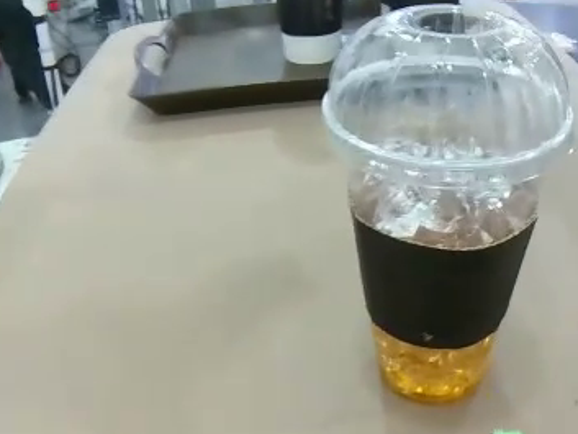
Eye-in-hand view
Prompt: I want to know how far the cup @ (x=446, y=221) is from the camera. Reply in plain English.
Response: It's about 19.4cm away.

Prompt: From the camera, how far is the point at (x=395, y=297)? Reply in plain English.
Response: It's about 23.0cm away.

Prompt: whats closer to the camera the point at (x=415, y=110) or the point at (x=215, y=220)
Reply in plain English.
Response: Looks like the point at (x=415, y=110).

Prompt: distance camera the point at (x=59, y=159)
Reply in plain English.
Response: It's 52.5cm away.

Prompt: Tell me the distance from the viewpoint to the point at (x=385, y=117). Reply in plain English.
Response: Its depth is about 18.5cm.

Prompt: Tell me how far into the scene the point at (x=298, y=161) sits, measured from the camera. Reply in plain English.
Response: I'd say 47.4cm.

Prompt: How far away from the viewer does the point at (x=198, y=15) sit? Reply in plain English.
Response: Roughly 76.8cm.

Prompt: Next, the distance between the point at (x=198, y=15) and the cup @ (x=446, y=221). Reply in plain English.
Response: I'd say 65.9cm.

